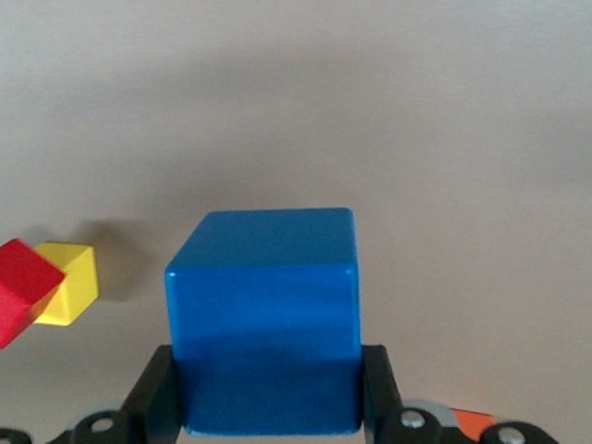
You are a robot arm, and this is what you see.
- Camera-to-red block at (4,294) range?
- about 37.4cm
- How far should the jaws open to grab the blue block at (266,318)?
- about 5.2cm
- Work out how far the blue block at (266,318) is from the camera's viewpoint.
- about 14.6cm
